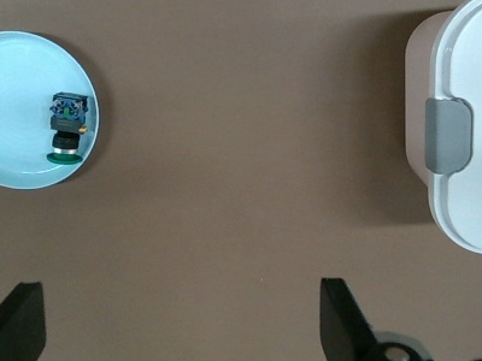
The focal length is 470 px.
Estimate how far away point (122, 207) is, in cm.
57.2
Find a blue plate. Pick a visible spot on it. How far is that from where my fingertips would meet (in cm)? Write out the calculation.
Where the fingertips would meet: at (185, 288), depth ≈ 16.4 cm
Blue plate: at (0, 82), depth ≈ 53.7 cm
Ahead = object depth − fingertip depth = 53.7 − 16.4 = 37.3 cm
Right of the fingertips ≈ -23.7 cm
Down from the fingertips ≈ -9.7 cm
Distance = √(ahead² + right² + down²) = √(37.3² + (-23.7)² + (-9.7)²) = 45.2 cm
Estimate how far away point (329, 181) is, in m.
0.561
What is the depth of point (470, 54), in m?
0.374
